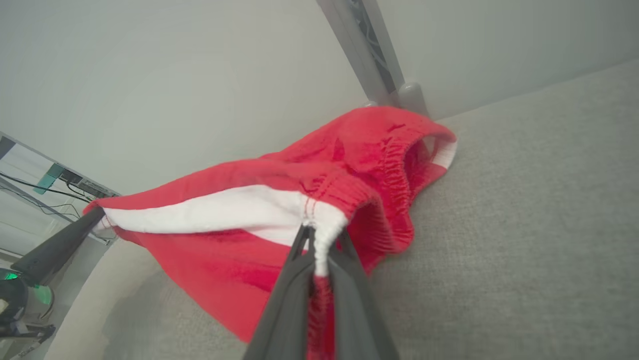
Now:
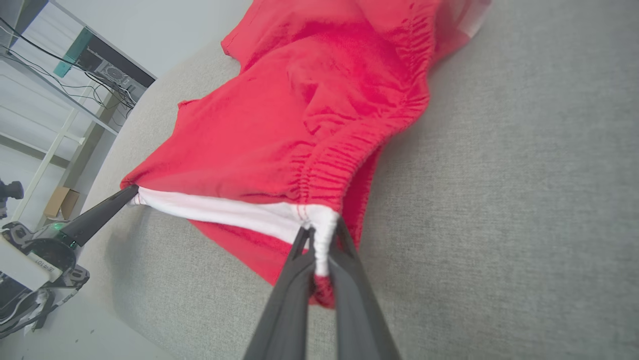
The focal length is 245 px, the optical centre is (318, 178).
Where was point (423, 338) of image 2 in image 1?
out of view
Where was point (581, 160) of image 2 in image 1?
out of view
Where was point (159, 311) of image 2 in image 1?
out of view
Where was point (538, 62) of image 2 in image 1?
out of view
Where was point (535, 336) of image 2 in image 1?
out of view
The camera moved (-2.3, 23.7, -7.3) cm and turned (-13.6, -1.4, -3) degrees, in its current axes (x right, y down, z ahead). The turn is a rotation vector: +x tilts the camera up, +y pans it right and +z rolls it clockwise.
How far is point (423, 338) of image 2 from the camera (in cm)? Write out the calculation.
In image 1: out of view, so can't triangulate
Depth by eye: about 10.4 cm
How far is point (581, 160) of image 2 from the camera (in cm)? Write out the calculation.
In image 1: out of view, so can't triangulate
Depth by eye: about 9.7 cm
